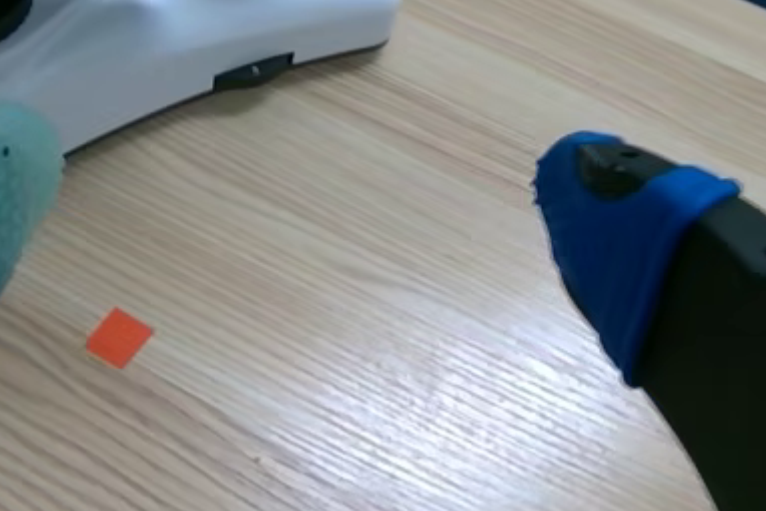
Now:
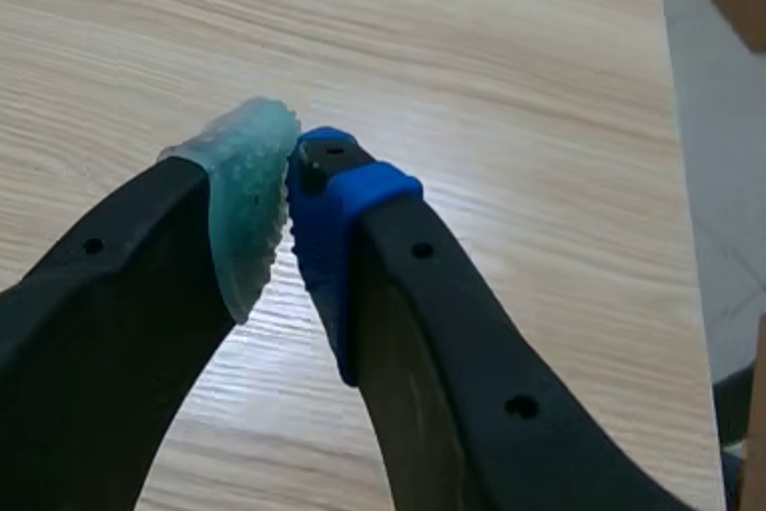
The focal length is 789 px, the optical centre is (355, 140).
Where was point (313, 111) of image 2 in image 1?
hidden
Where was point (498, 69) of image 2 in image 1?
out of view
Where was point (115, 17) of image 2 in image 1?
hidden
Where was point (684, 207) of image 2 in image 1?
out of view
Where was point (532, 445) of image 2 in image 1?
on the gripper
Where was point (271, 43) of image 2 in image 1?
hidden
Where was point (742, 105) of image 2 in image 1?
out of view
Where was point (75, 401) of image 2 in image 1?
on the gripper
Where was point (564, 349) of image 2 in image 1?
out of view
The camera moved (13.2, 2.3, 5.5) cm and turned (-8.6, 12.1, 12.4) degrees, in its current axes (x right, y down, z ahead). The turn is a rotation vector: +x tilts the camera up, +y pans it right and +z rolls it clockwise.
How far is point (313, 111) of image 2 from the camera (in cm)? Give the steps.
Match in image 1: hidden, so can't triangulate
Depth ≈ 34.2 cm
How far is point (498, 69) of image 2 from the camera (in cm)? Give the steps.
Match in image 1: out of view, so can't triangulate
Depth ≈ 37.9 cm
